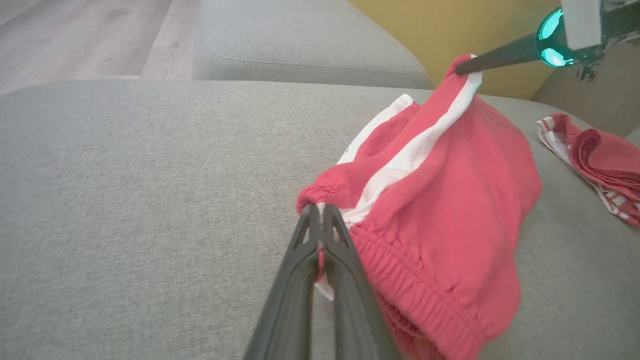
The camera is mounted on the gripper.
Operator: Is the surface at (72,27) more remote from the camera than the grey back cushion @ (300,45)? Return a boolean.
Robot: True
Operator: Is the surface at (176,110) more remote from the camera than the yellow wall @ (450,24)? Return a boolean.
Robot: False
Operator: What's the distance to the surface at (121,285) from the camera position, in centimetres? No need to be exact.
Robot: 14 cm.
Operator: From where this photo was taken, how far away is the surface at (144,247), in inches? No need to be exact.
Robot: 6 in.
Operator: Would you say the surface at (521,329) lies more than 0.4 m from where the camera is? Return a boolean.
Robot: False
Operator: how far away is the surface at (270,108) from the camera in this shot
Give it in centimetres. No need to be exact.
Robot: 28 cm.
